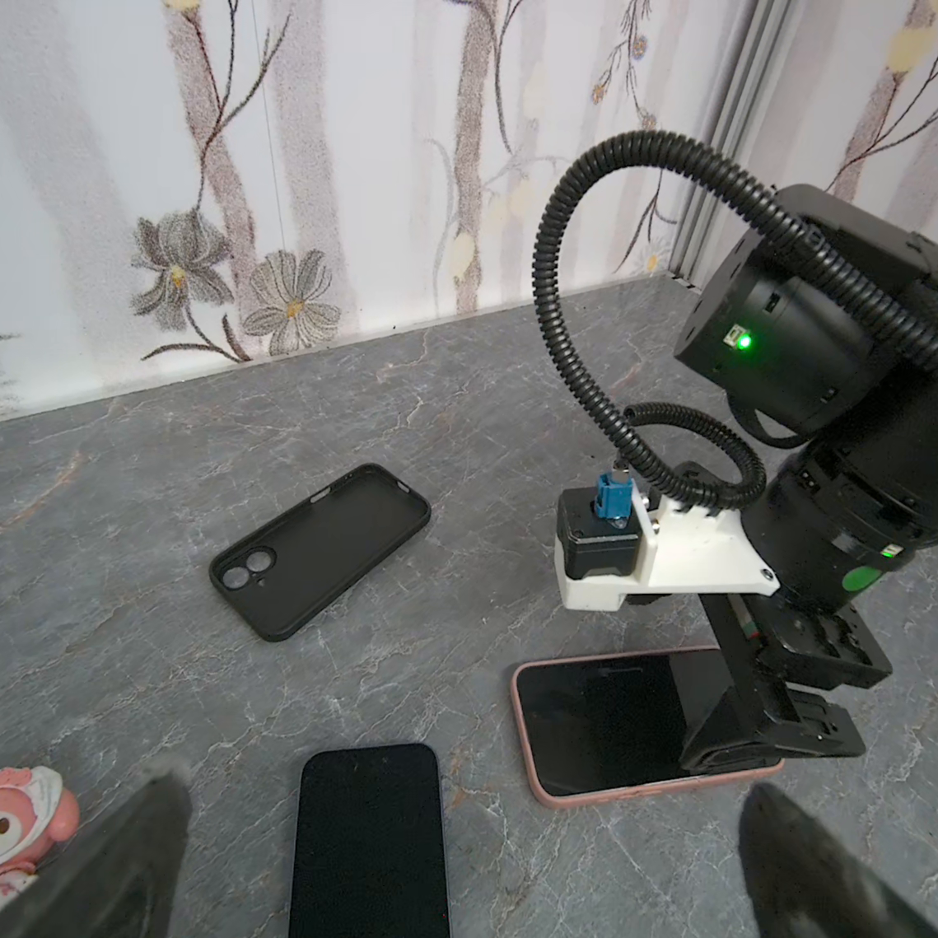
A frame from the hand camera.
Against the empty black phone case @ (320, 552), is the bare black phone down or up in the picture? down
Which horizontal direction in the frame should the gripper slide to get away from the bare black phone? right
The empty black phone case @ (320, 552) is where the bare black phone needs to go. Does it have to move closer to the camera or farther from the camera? farther
